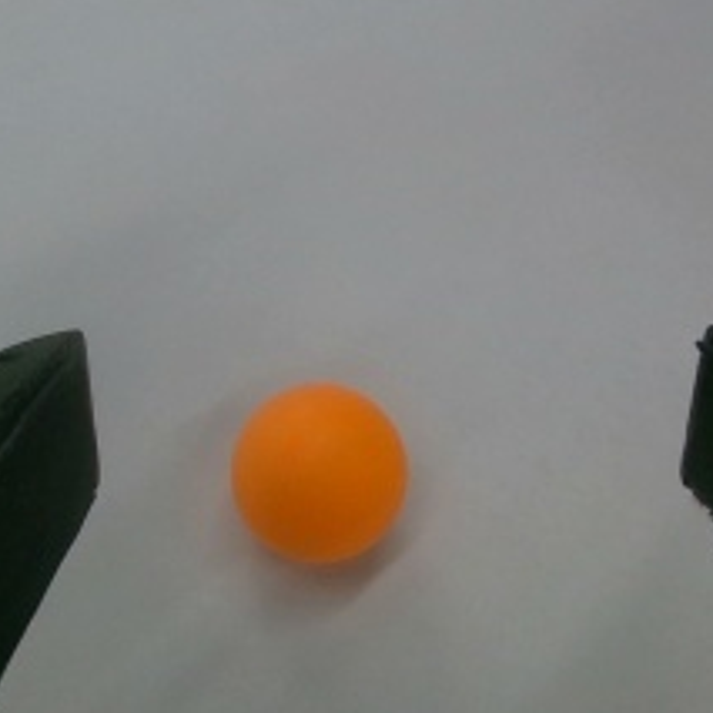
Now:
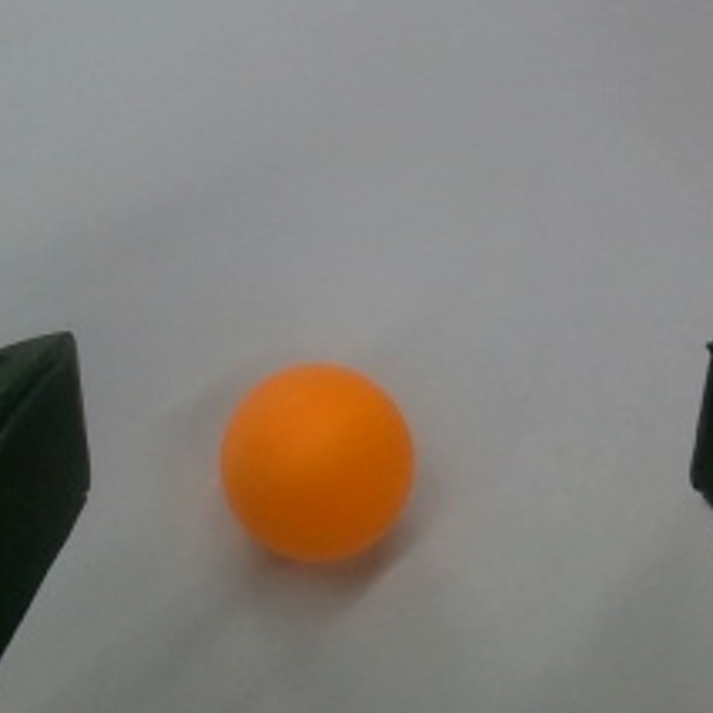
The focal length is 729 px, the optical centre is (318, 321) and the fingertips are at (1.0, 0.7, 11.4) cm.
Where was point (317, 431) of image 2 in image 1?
[317, 442]
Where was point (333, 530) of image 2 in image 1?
[334, 534]
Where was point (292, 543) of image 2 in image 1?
[296, 548]
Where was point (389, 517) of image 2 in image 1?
[385, 522]
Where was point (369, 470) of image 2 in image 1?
[366, 478]
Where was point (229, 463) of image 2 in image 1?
[238, 474]
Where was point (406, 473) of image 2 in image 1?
[401, 481]
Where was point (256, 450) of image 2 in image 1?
[262, 461]
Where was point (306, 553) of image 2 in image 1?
[308, 557]
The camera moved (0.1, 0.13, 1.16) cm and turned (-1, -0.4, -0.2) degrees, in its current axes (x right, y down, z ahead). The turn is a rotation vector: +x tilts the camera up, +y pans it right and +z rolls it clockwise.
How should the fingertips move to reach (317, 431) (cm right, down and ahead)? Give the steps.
Match in image 1: (317, 442)
Lens distortion: small
Corrected for the turn = (317, 442) rotated by (1, 0.4, 0.2) degrees = (322, 429)
Shift in x = 322 - 317 = 5 px, too small to triangulate
Depth ≈ 13.8 cm
Right of the camera = (x - centre x) × depth / focal length = (317 - 318) × 13.8 / 729 = 0.0 cm
Down from the camera = (y - centre y) × depth / focal length = (431 - 321) × 13.8 / 729 = 2.1 cm
From the fingertips = (right, down, depth) - fingertips = (0.0, 2.1, 13.8) - (1.0, 0.7, 11.4) = (-1.0, 1.4, 2.4) cm
Is that point where the fingertips would close? no
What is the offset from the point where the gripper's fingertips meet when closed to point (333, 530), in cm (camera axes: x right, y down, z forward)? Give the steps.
Match in image 1: (334, 534)
Lens distortion: small
Corrected for the turn = (334, 534) rotated by (1, 0.4, 0.2) degrees = (338, 520)
Shift in y = 520 - 530 = -10 px
Pixels from centre = 520 - 321 = 199 px
Depth = (focal length × move down - pixels from centre × move ahead) / shift = (729 × 0.13 - 199 × 1.16) / (-10) = (94.77 - 230.84) / (-10) = -136.07 / (-10) = 13.6 cm
Right of the camera = (x - centre x) × depth / focal length = (333 - 318) × 13.6 / 729 = 0.3 cm
Down from the camera = (y - centre y) × depth / focal length = (530 - 321) × 13.6 / 729 = 3.9 cm
From the fingertips = (right, down, depth) - fingertips = (0.3, 3.9, 13.6) - (1.0, 0.7, 11.4) = (-0.7, 3.2, 2.2) cm
Is that point where the fingertips would close? no
